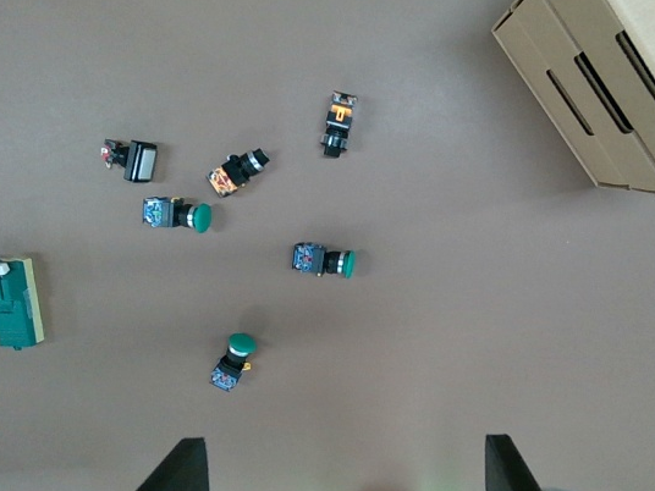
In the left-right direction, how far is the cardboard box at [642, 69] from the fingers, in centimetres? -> 21.7 cm to the right
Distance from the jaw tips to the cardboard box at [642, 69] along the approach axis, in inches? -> 8.7 in
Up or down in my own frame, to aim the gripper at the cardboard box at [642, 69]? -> up
